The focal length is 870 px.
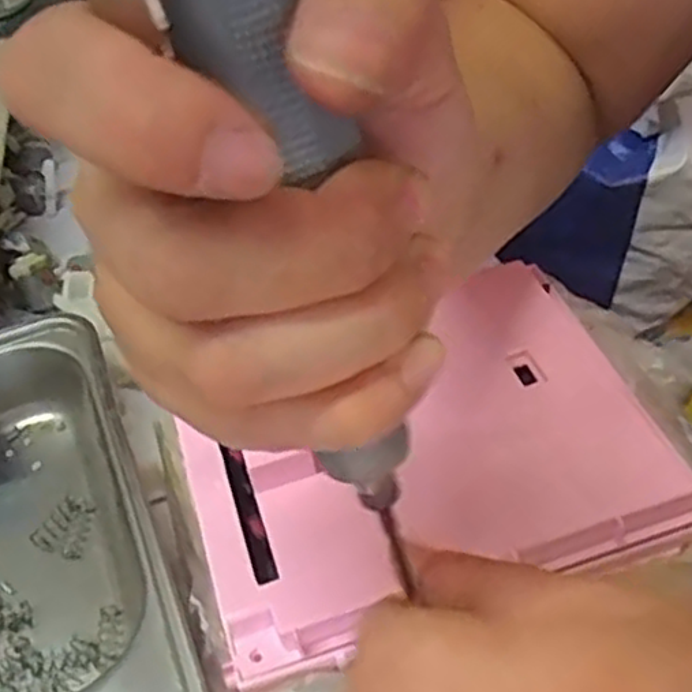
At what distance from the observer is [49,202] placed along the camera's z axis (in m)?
0.491

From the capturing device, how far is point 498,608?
21.1 centimetres

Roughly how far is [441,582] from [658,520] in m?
0.098

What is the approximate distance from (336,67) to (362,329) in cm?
4.6

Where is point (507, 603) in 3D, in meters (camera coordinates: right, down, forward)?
(0.037, 0.060, 0.211)

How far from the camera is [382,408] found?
0.519 ft

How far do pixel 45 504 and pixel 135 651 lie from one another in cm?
9.8

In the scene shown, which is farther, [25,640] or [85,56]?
[25,640]

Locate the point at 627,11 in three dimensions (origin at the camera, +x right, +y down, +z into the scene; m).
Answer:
(0.100, -0.120, 0.312)

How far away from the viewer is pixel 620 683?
0.167m

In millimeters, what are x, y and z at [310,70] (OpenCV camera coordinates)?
(-5, -41, 126)

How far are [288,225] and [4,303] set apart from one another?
317mm

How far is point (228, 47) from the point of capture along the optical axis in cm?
13.4

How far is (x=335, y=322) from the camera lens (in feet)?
0.487

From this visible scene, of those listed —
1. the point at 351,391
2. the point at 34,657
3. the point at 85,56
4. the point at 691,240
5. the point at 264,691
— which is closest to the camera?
the point at 85,56

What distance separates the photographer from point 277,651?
0.877ft

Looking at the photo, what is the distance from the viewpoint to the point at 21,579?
0.329 meters

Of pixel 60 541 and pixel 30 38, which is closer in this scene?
pixel 30 38

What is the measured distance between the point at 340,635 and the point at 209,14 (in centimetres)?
19.6

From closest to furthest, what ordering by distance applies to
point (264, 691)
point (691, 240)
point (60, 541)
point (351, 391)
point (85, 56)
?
1. point (85, 56)
2. point (351, 391)
3. point (264, 691)
4. point (60, 541)
5. point (691, 240)

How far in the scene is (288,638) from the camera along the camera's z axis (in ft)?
0.856

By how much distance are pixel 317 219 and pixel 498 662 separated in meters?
0.092
